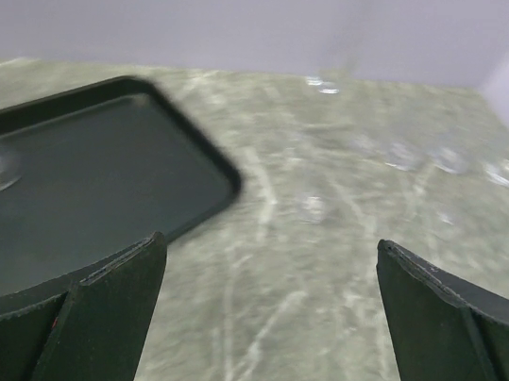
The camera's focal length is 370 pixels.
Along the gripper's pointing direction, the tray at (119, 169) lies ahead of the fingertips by 0.230m.
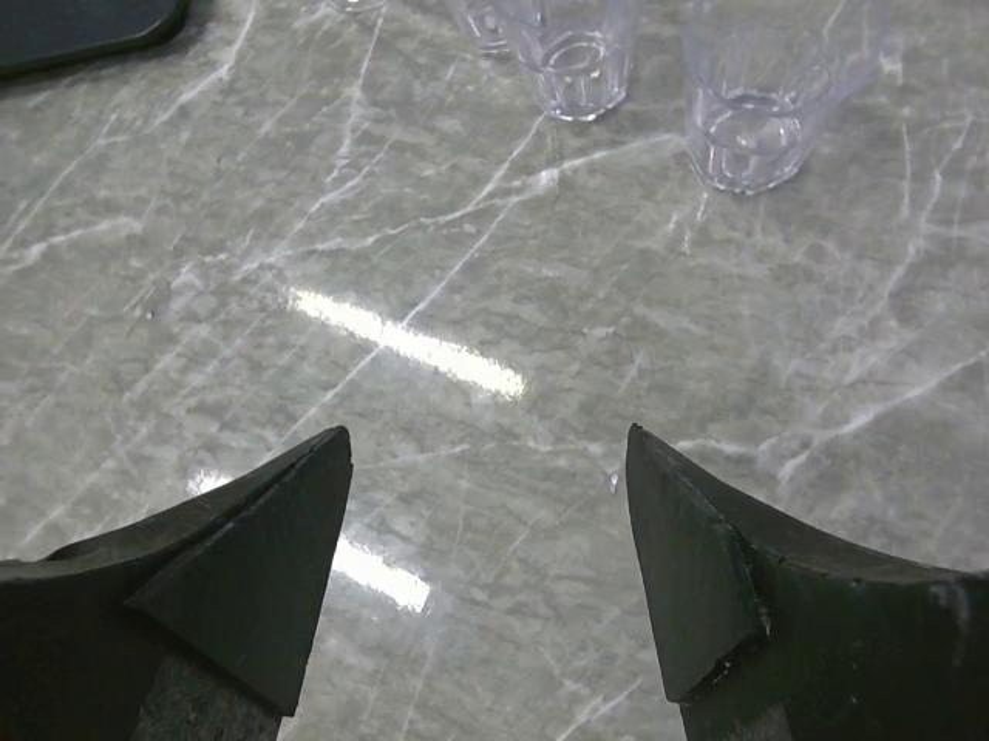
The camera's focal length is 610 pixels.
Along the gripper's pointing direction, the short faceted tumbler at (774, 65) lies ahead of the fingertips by 0.288m.
